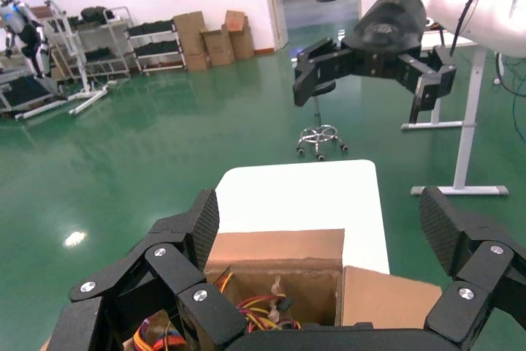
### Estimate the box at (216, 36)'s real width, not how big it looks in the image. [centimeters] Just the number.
37.1

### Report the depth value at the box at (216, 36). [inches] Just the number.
191.2

